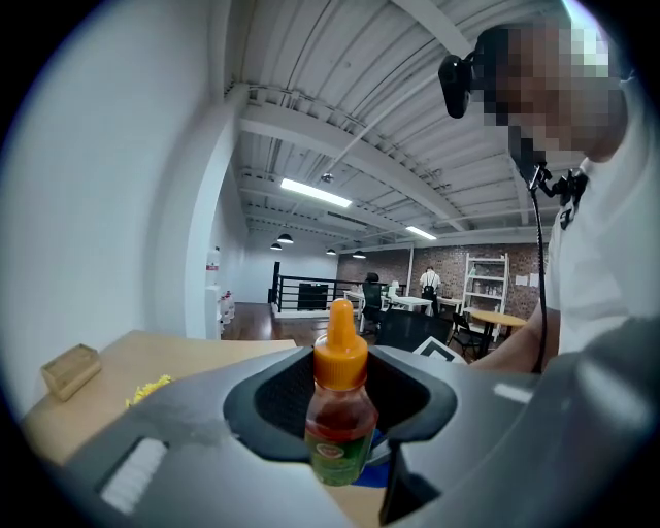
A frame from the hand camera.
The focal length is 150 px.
How much distance separates the camera from the point at (331,137)? Answer in metres. Answer in a sentence.
I'd estimate 1.52 meters.
Tell me which of the point at (366,166) and the point at (202,275) sits nearer to the lens. Answer in a sentence.
The point at (202,275) is closer to the camera.
How much distance separates the camera from the point at (372,142)? Answer in metres. Tell me briefly.
1.75 meters, roughly.
How much distance separates the camera from the point at (188,277)? Answer in metres. Tell me briefly.
Around 0.90 meters.
Depth reading at the point at (366,309)? Answer in metres. Tell me briefly.
2.70 meters, roughly.
Depth reading at the point at (399,231)? Answer in metres. Tell me briefly.
Around 4.60 meters.
